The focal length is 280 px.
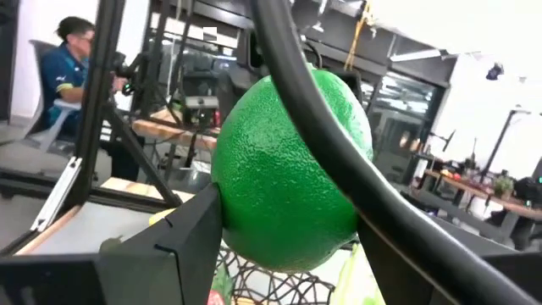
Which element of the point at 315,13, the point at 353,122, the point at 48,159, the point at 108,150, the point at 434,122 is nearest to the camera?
the point at 353,122

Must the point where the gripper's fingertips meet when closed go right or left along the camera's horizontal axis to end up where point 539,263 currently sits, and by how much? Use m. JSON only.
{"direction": "right", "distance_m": 0.029}

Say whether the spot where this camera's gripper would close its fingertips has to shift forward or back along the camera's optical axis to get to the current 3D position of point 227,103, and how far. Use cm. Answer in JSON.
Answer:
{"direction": "forward", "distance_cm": 15.1}

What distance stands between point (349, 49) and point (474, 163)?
96.89 inches

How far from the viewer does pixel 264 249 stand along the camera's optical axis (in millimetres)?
95

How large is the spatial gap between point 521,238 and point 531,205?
1.152 feet

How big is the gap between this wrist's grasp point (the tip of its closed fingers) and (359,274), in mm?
297

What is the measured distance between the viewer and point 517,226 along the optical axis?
2.729 m

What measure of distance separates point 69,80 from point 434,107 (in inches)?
215.79

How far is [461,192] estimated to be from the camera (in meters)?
3.491

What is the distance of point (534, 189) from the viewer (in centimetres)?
268.2

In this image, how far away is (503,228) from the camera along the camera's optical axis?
8.725 ft

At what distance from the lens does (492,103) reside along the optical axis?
4.344m

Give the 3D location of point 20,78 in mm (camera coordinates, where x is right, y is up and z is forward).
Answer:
(-2863, 818, 3136)

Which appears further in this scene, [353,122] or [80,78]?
[80,78]

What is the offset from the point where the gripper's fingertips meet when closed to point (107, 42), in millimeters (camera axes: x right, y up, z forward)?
(-320, 223, 413)

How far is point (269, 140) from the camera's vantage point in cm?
8.9

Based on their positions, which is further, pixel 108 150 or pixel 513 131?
pixel 513 131

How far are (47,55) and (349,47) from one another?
13.162ft

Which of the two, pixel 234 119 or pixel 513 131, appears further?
pixel 513 131

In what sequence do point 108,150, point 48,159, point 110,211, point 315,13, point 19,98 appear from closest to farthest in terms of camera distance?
point 110,211
point 108,150
point 48,159
point 19,98
point 315,13

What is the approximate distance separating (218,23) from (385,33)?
110.13 inches

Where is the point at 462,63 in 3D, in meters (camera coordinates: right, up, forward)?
(3.422, 1.509, 4.804)

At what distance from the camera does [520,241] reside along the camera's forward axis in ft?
9.021

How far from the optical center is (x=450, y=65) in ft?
16.244

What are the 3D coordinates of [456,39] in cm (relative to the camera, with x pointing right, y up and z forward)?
(290.4, 170.1, 420.3)

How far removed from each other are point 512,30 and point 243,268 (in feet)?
16.254
